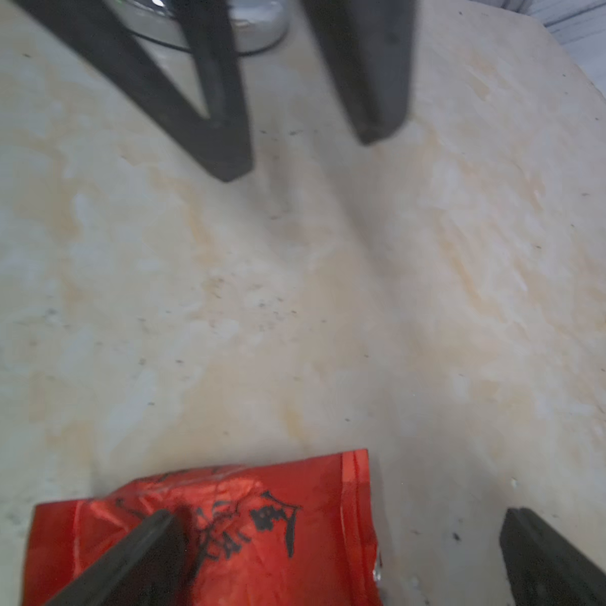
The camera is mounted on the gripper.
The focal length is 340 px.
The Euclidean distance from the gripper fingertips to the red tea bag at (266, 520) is 0.9 inches.
